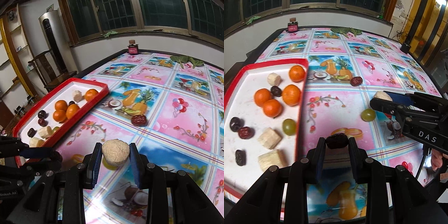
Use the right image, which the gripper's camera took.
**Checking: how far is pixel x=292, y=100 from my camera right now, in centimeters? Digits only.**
16.5

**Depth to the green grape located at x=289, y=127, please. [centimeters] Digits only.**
14.3

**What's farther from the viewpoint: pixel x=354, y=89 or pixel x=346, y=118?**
pixel x=354, y=89

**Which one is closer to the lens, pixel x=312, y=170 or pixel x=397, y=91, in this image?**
pixel x=312, y=170

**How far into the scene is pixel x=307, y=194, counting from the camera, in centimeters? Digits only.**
11.4

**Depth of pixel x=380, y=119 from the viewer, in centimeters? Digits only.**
19.6

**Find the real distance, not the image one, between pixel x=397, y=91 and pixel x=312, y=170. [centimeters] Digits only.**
27.7

